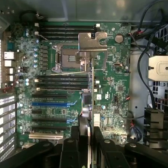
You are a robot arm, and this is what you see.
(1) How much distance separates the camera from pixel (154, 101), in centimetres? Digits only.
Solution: 35.0
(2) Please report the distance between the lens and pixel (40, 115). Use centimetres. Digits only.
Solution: 36.5
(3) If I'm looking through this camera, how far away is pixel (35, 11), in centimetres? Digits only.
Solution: 31.4
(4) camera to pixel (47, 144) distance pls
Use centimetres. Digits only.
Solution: 9.9
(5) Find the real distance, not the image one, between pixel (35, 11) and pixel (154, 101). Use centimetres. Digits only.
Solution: 33.7
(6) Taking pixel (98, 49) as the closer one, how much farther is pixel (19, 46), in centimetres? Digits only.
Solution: 22.9
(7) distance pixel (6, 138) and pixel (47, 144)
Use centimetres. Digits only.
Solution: 27.5
